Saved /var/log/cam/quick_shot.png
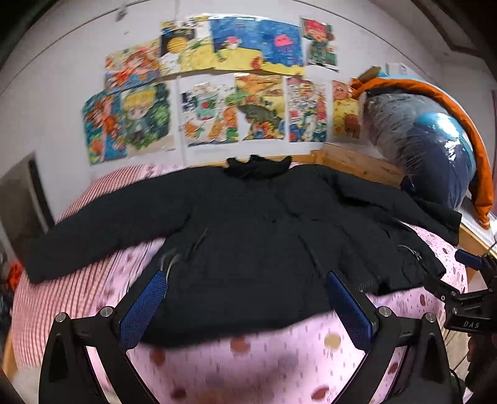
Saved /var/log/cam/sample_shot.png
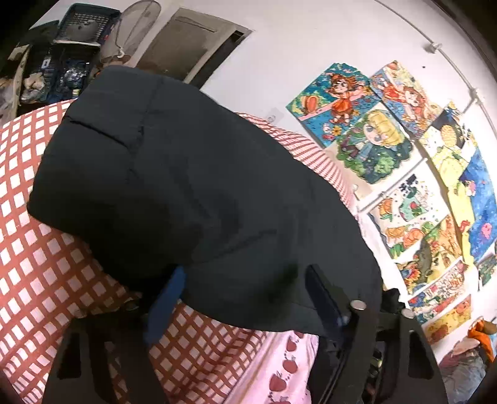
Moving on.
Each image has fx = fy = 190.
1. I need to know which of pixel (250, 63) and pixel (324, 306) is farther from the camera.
pixel (250, 63)
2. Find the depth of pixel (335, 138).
659mm
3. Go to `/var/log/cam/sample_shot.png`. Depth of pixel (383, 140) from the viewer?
571mm
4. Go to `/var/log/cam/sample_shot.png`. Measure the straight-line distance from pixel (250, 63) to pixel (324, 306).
1027mm
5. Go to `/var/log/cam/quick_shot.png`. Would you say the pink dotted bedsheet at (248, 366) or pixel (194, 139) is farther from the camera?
pixel (194, 139)
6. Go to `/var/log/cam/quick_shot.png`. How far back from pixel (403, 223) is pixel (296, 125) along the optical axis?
621mm
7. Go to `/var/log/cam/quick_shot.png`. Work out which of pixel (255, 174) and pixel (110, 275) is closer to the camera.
pixel (110, 275)
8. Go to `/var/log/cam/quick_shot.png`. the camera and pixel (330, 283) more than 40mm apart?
yes
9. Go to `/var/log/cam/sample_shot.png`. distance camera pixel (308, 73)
631mm
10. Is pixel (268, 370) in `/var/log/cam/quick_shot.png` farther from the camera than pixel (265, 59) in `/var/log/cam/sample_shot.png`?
no
